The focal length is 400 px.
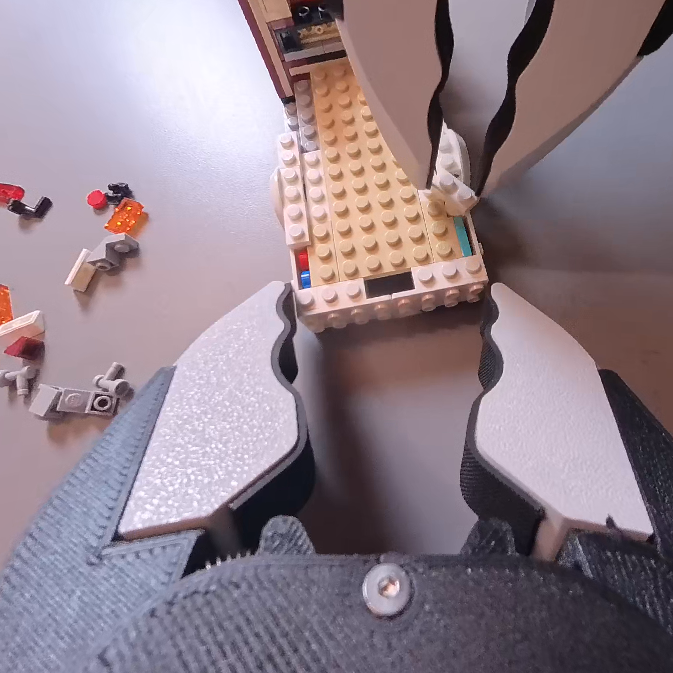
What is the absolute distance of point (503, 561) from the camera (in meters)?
0.05

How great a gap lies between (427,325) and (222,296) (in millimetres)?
82

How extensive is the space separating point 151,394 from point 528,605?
0.08 meters

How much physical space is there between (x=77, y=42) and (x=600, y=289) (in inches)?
11.33

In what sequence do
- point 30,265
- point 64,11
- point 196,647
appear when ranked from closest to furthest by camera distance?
point 196,647 < point 30,265 < point 64,11

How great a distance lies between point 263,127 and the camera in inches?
7.36

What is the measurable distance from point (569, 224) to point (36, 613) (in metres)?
0.17

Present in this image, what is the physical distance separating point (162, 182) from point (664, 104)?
220 mm

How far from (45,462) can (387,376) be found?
127mm

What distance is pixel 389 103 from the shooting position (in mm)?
101

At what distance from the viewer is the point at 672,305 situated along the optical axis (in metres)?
0.13

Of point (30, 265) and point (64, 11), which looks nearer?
point (30, 265)

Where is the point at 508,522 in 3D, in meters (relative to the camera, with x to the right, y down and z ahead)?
(0.030, 0.032, 0.068)

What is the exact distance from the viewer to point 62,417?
0.550 feet

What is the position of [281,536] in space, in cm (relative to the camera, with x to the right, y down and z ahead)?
(-0.7, 2.8, 6.2)

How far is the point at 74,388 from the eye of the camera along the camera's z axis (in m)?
0.17

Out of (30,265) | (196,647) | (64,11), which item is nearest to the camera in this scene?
(196,647)

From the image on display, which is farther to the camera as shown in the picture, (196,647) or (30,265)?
(30,265)

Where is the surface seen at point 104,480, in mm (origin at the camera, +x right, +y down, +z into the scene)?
(-37, 23, 74)

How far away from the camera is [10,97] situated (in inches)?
8.89

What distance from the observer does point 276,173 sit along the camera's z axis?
0.15 m

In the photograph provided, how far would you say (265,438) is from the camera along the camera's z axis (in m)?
0.08
